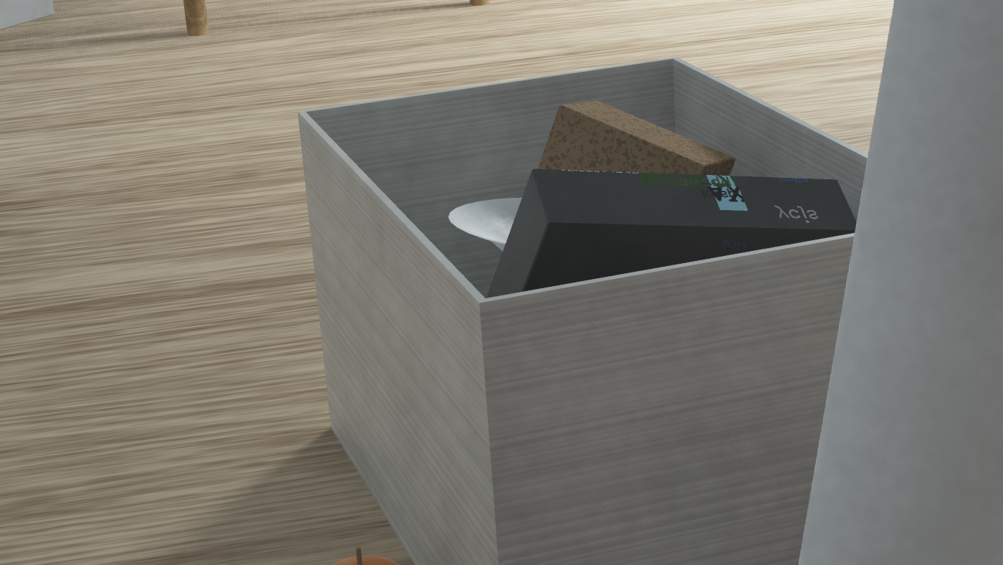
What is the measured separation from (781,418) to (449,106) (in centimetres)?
38.7

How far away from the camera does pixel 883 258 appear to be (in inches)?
23.01

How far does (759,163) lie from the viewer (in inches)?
45.20

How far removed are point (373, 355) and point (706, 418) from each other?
25.4 cm

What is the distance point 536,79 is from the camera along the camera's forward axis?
1.226 metres

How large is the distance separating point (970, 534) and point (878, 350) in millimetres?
68

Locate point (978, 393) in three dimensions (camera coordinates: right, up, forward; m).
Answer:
(0.148, -0.034, 0.581)

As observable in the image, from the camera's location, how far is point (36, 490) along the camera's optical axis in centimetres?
119.9

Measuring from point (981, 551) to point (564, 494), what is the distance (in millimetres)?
310

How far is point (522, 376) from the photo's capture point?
0.863 meters

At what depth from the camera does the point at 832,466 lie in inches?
24.49

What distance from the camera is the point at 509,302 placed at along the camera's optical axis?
0.849 metres

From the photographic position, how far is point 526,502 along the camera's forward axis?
885 mm

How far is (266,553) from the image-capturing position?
1.099m

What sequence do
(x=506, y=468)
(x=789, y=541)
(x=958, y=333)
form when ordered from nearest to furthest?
(x=958, y=333) < (x=506, y=468) < (x=789, y=541)

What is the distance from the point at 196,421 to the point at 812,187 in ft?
1.633

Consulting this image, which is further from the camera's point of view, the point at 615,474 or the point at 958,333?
the point at 615,474

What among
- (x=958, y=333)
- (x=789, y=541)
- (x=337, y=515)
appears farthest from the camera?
(x=337, y=515)

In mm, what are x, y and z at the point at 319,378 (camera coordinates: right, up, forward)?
(-130, -69, 1342)

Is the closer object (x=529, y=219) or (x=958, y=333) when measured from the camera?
(x=958, y=333)

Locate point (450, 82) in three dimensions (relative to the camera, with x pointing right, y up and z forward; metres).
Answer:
(-0.058, 0.228, 2.136)

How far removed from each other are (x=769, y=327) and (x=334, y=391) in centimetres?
41.0
